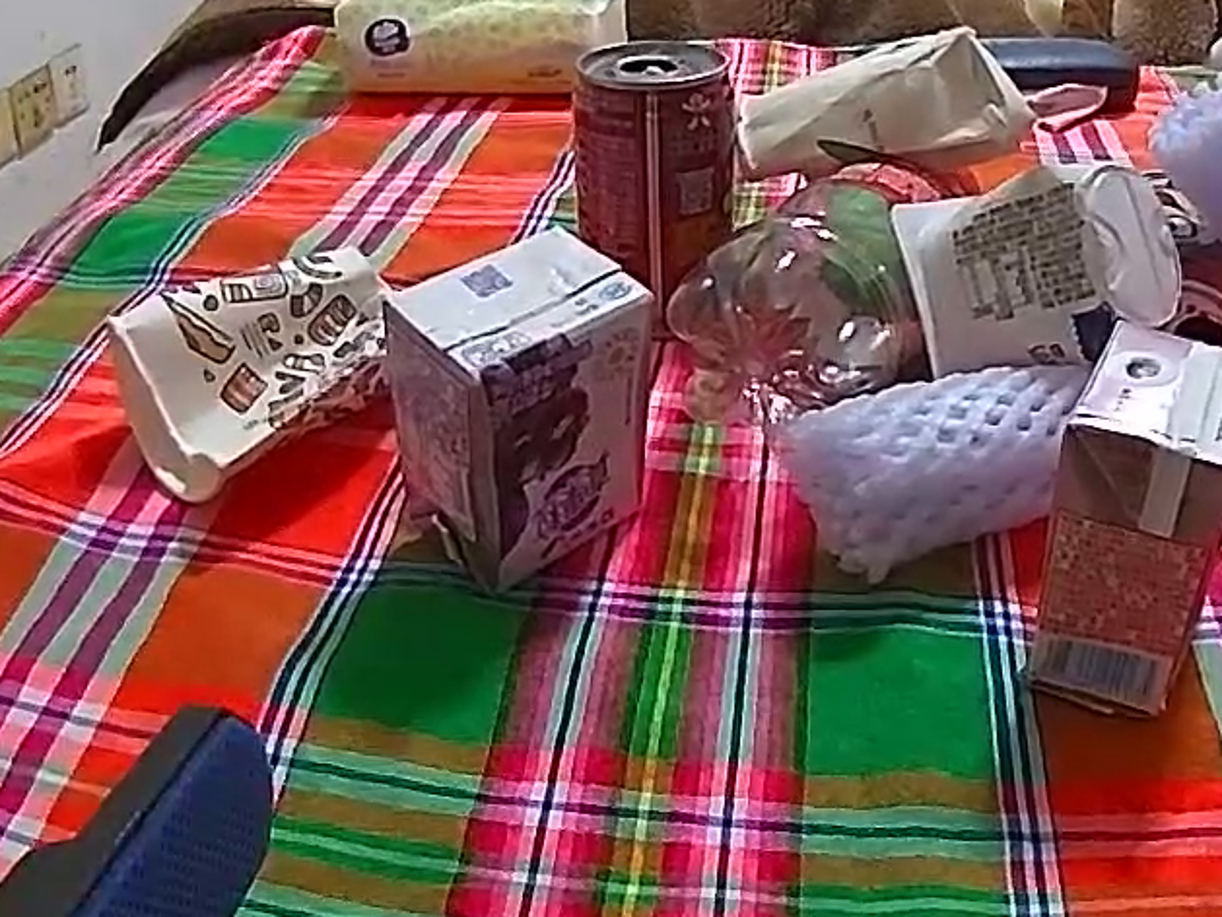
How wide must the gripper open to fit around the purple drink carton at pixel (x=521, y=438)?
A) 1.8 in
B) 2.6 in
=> B) 2.6 in
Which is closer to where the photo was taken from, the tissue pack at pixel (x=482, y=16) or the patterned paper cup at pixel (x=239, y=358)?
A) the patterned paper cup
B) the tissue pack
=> A) the patterned paper cup
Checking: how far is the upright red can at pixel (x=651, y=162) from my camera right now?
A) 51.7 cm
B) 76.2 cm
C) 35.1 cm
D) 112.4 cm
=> C) 35.1 cm
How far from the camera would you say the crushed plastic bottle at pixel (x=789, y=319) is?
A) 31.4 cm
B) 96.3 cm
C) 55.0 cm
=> A) 31.4 cm
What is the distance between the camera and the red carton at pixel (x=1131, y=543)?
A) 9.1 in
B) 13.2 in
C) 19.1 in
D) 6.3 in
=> A) 9.1 in
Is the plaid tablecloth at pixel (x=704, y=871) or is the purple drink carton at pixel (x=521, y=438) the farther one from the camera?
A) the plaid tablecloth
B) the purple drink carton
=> B) the purple drink carton
